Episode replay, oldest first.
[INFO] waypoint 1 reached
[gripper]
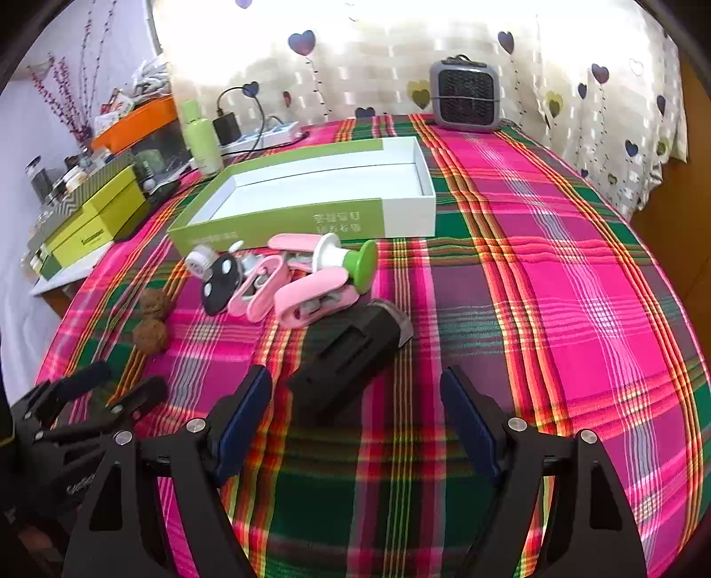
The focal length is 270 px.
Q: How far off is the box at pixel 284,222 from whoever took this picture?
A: 19.8 centimetres
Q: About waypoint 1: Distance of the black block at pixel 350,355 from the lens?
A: 12.2 centimetres
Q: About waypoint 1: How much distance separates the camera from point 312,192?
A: 27.3 centimetres
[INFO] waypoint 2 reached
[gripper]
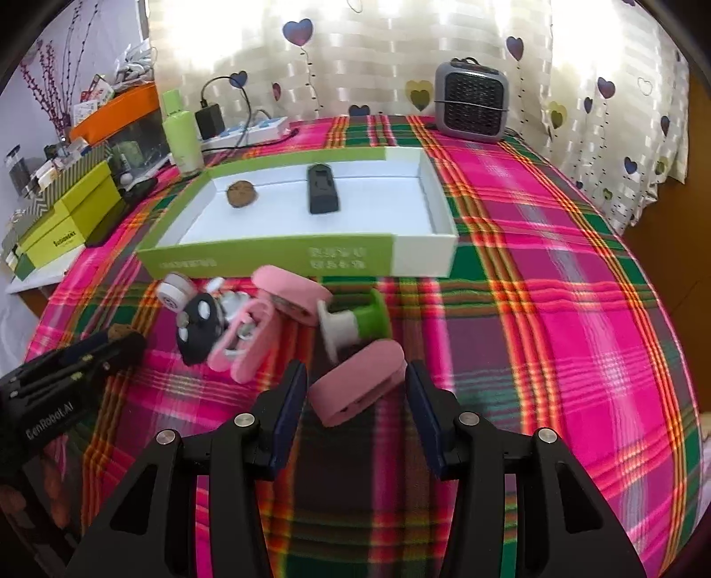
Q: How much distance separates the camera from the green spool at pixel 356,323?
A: 12.9 centimetres
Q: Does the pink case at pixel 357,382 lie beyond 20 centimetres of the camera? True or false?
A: False
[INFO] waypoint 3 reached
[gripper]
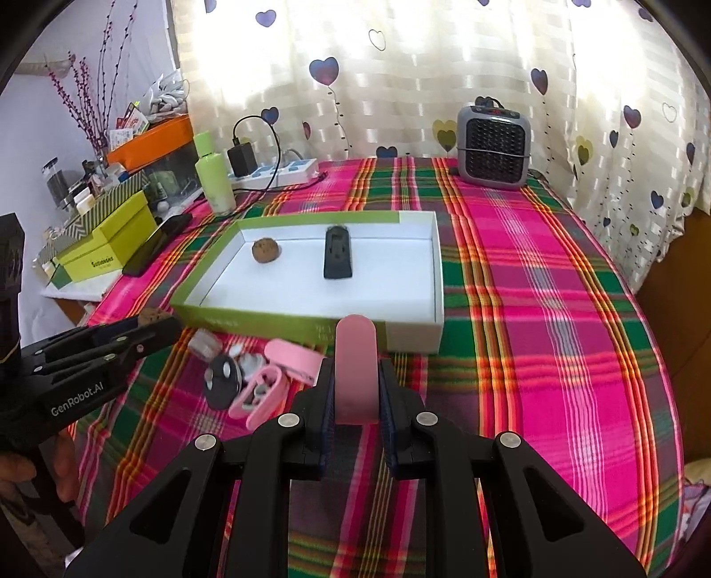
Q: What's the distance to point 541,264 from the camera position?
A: 24.0 centimetres
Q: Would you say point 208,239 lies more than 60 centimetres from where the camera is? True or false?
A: False
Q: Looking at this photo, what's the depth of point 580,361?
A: 15.8 centimetres
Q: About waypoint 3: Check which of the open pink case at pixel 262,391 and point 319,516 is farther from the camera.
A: The open pink case at pixel 262,391
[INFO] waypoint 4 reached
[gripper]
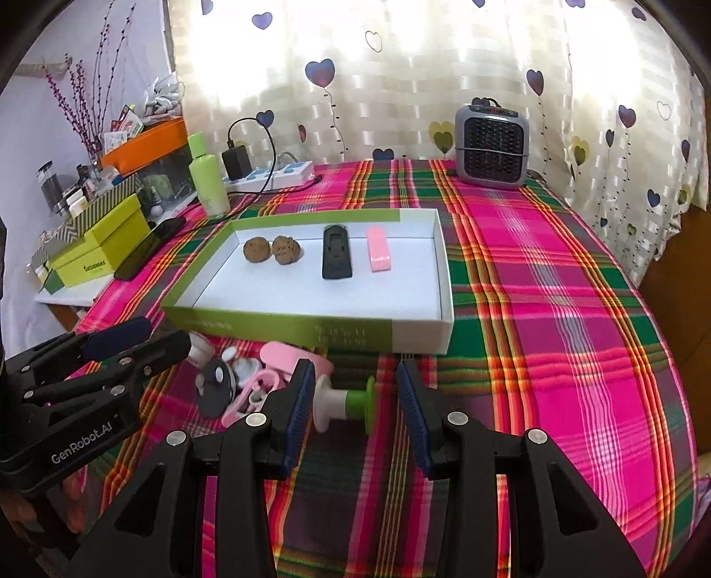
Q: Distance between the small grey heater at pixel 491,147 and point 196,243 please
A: 46.3 centimetres
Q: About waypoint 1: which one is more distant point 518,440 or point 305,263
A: Point 305,263
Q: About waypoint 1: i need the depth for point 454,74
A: 30.1 centimetres
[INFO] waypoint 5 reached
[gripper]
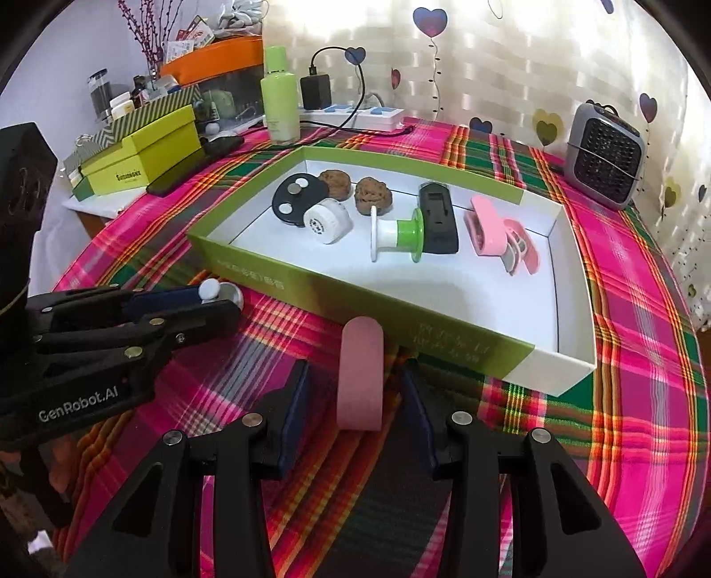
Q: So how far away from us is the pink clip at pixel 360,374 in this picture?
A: 10.5 centimetres
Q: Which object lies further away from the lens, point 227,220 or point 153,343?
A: Point 227,220
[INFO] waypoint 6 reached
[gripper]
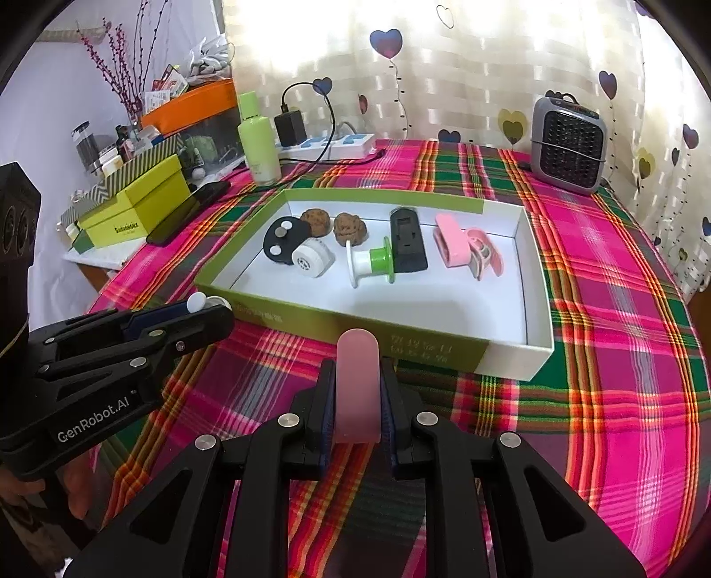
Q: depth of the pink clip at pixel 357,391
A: 10.4 centimetres
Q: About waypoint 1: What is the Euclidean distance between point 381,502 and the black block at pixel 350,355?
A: 6.9 centimetres
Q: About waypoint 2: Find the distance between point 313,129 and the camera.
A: 42.3 centimetres
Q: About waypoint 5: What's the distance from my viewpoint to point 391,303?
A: 11.2 centimetres
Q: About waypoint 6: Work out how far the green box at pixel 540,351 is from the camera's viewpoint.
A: 11.2 centimetres
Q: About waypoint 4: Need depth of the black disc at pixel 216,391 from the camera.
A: 15.7 centimetres
